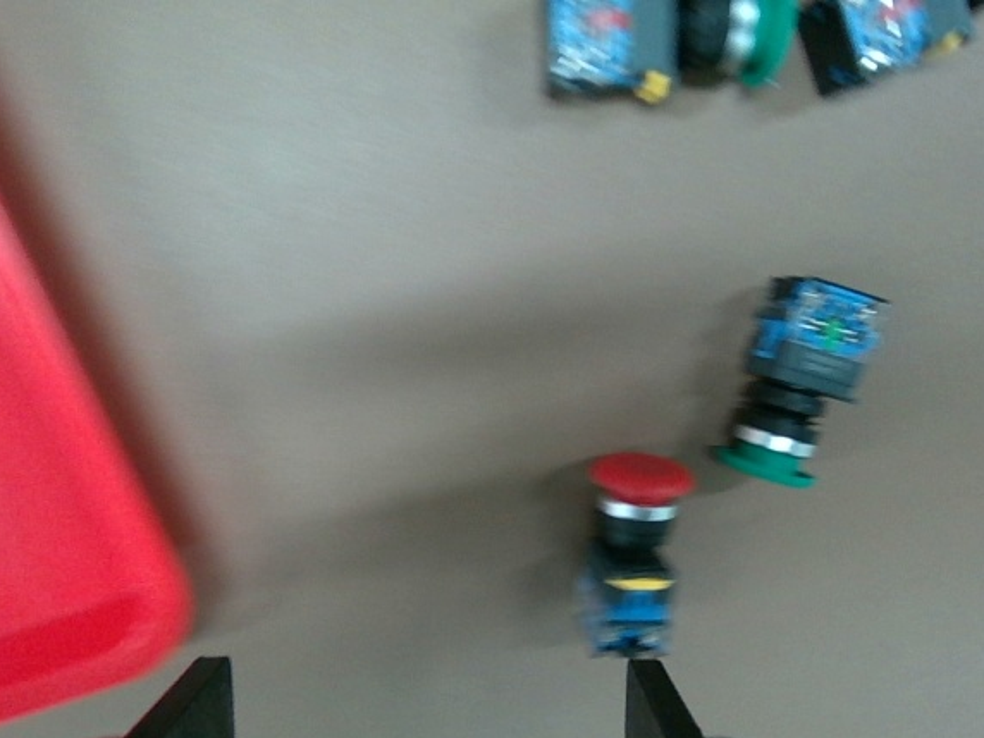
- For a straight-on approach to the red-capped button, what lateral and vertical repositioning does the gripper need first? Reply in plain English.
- The offset is 3.1 inches right and 1.2 inches up.
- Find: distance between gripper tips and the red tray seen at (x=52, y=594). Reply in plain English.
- Roughly 7.6 inches.
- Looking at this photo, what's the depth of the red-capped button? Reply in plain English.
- That's 10.0 inches.
